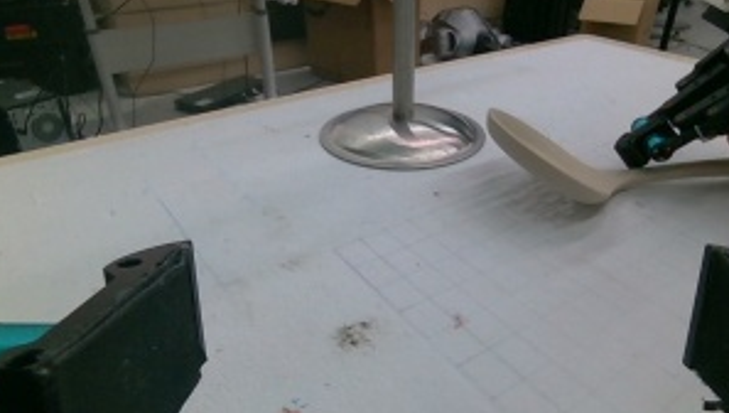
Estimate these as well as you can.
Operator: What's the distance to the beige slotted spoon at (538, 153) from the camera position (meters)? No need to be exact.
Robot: Approximately 0.3 metres
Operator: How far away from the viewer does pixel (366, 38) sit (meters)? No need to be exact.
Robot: Approximately 2.3 metres
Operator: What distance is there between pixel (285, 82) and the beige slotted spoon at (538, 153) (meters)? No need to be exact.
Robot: Approximately 2.4 metres
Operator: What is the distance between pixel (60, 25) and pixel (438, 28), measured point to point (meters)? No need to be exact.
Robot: Approximately 1.7 metres
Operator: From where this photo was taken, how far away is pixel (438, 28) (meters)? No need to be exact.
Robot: Approximately 2.6 metres
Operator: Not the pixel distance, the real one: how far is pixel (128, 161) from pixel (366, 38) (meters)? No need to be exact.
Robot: Approximately 2.0 metres
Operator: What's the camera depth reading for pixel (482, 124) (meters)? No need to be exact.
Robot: Approximately 0.5 metres
